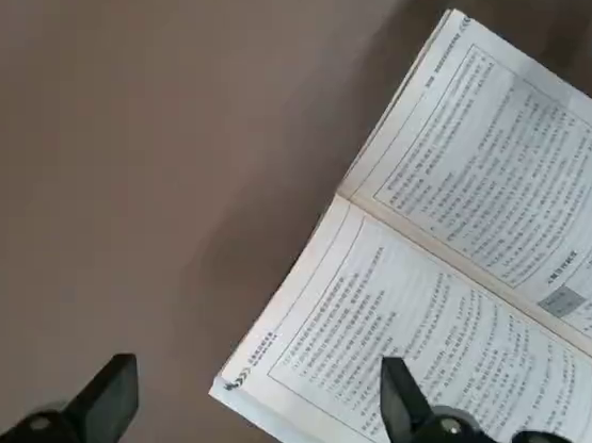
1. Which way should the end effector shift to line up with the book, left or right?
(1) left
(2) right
(2)
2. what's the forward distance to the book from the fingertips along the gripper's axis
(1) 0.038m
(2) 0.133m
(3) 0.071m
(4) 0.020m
(2)
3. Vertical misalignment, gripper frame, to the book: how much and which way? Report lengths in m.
up by 0.016m
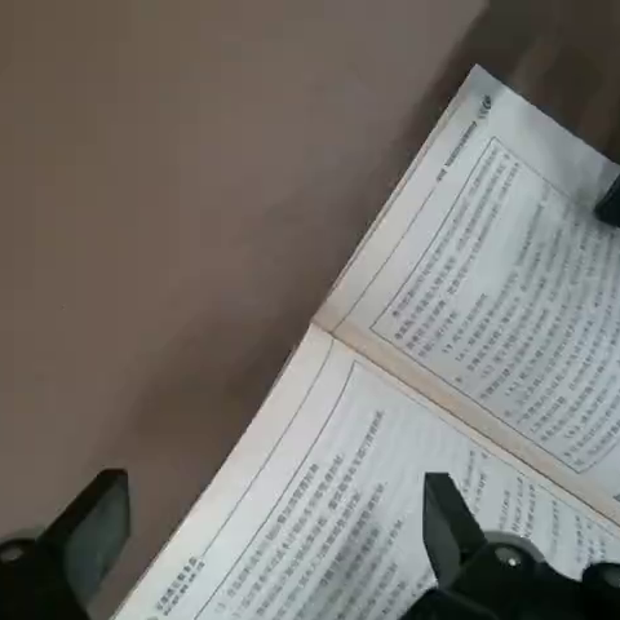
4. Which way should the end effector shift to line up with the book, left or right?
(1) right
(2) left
(1)
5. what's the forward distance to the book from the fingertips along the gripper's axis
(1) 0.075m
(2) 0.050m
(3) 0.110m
(1)
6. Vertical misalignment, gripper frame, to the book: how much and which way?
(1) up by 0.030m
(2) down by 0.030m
(1)
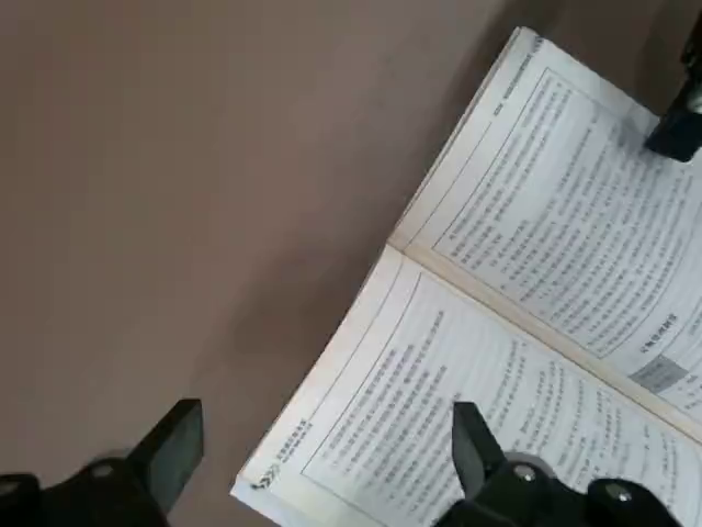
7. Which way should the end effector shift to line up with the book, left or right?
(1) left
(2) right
(2)
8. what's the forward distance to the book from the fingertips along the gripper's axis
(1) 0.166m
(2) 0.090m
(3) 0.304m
(2)
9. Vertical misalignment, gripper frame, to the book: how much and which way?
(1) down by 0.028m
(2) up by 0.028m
(2)
